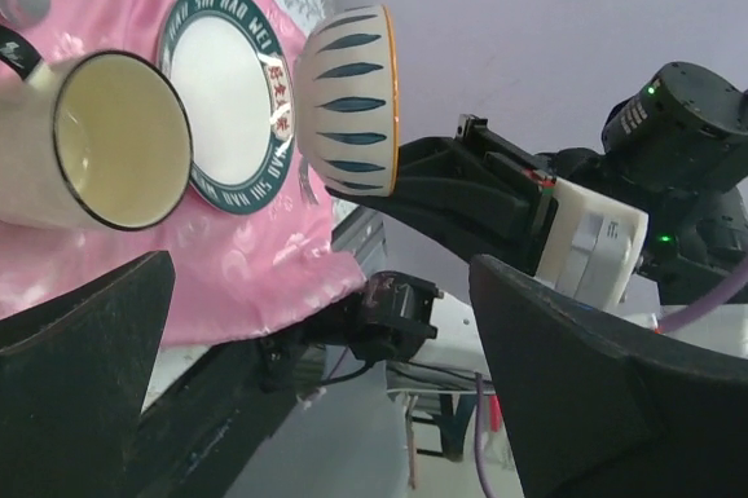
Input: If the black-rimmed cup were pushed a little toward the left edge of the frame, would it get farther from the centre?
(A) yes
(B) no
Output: A
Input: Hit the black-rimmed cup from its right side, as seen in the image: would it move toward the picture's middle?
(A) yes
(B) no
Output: B
